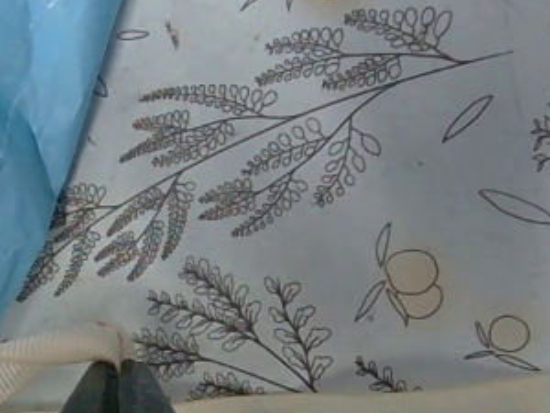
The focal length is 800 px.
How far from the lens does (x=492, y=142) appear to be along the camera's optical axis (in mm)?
155

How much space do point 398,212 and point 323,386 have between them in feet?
0.122

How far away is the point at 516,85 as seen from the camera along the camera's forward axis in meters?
0.154

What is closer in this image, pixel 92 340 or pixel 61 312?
pixel 92 340

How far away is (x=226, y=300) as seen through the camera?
0.165 meters

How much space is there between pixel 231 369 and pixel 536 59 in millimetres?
81

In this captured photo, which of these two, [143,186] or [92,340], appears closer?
[92,340]

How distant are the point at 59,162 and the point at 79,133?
1.0cm

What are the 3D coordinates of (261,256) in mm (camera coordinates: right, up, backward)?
(-3, -10, -164)

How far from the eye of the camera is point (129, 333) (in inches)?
6.68

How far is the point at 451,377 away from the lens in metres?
0.155

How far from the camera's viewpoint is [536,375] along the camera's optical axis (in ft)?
0.496

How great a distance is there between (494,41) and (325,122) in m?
0.032

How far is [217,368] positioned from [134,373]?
1.36 inches

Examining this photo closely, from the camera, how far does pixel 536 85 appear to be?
0.503 feet

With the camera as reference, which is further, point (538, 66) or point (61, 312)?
point (61, 312)

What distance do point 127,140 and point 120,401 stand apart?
0.069 metres

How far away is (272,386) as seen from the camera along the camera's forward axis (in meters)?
0.163

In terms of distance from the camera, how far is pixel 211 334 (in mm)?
166

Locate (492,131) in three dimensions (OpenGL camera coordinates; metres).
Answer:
(0.038, 0.013, -0.155)

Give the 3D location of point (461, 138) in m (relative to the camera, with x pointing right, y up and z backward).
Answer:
(0.033, 0.012, -0.156)
